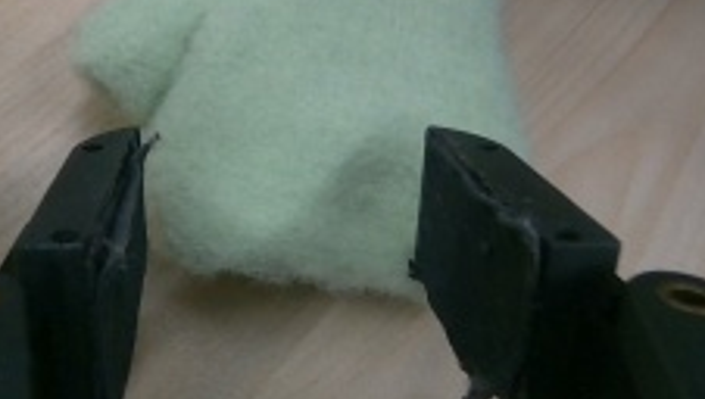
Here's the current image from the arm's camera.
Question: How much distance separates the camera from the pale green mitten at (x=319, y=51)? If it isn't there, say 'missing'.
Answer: 10.3 centimeters.

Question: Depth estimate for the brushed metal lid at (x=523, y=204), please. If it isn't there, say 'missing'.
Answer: missing

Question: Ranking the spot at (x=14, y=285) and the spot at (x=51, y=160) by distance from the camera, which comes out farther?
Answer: The spot at (x=51, y=160).

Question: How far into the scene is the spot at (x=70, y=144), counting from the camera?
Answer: 12.3 centimeters.

